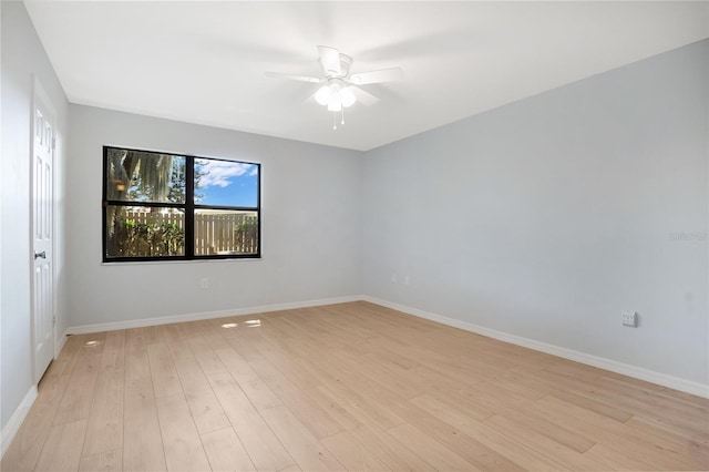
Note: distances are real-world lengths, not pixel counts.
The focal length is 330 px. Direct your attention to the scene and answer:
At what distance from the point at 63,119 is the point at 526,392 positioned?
15.7ft

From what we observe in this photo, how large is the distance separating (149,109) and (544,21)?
386cm

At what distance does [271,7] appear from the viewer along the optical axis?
203 cm

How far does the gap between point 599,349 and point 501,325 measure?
908mm

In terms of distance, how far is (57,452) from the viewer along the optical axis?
1680 millimetres

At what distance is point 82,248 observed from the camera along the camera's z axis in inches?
141

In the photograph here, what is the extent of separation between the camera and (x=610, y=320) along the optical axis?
276 centimetres

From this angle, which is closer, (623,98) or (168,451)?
(168,451)

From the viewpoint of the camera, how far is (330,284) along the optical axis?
5.29 m

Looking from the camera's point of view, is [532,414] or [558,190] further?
[558,190]

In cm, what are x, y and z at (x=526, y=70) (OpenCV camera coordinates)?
(144, -139, 278)

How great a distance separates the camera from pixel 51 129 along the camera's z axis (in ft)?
9.14

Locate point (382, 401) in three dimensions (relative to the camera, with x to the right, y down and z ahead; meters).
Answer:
(0.19, 1.11, 2.23)

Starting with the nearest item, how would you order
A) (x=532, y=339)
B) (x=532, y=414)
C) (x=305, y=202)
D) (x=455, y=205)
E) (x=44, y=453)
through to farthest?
(x=44, y=453)
(x=532, y=414)
(x=532, y=339)
(x=455, y=205)
(x=305, y=202)

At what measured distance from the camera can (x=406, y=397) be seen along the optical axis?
2.29 meters

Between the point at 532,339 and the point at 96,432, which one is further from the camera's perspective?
the point at 532,339

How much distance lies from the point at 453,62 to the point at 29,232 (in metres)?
3.24

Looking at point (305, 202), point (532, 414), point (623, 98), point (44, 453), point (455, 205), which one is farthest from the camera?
point (305, 202)

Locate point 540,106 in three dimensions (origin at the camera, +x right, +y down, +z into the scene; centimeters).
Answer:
(182, -126, 325)

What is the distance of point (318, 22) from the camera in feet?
7.07

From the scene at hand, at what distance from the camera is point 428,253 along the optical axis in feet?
14.6

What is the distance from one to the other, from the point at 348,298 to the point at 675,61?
4.53 meters

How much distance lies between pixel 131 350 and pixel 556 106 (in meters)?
4.61
